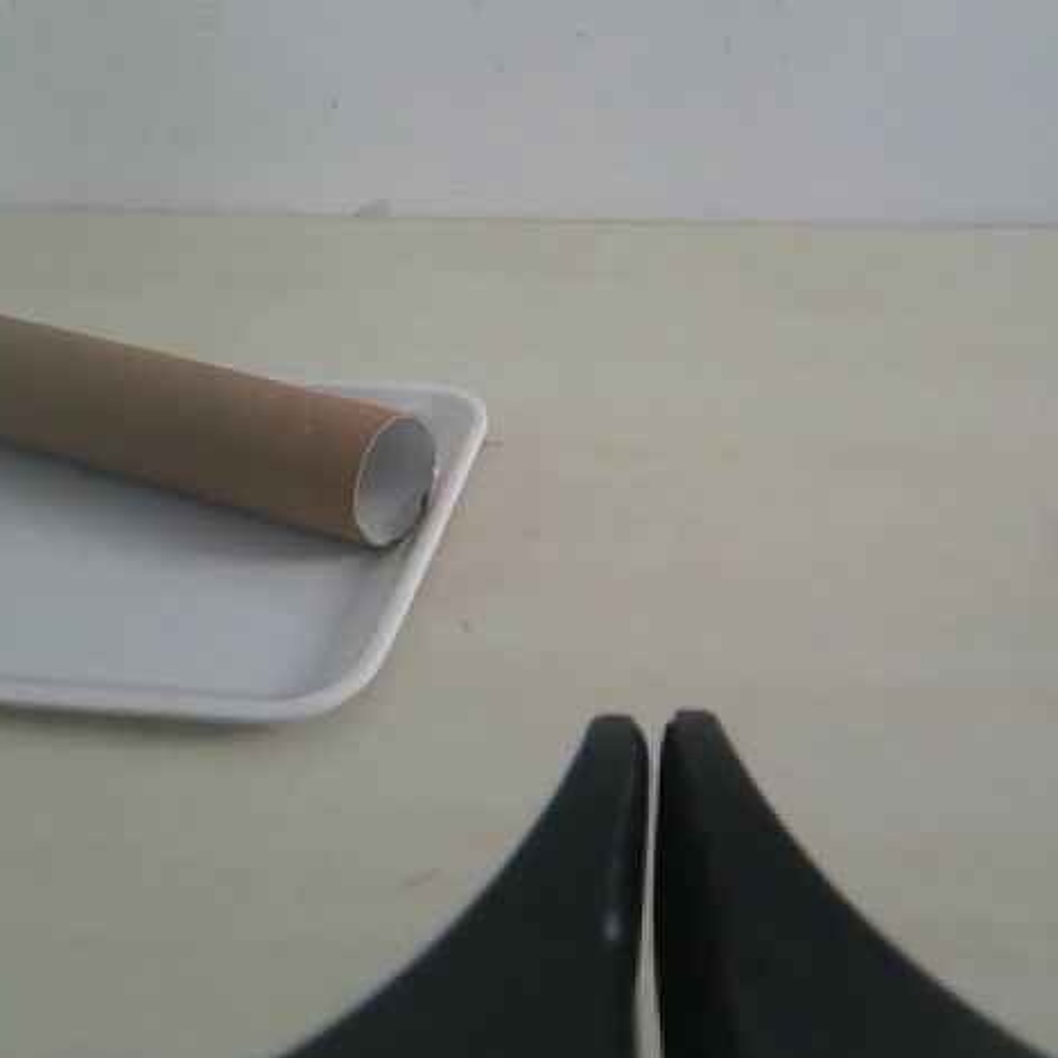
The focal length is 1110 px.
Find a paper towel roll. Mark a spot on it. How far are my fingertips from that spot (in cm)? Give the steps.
Where the fingertips would meet: at (657, 792), depth ≈ 12.0 cm
Paper towel roll: at (322, 462), depth ≈ 39.9 cm
Forward = object depth - fingertip depth = 39.9 - 12.0 = 27.9 cm
Right of the fingertips ≈ -12.1 cm
Down from the fingertips ≈ -4.4 cm
Distance = sqrt(forward^2 + right^2 + down^2) = sqrt(27.9^2 + (-12.1)^2 + (-4.4)^2) = 30.7 cm
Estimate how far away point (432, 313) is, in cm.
59.3
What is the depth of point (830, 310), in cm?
59.3
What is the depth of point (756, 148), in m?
0.65
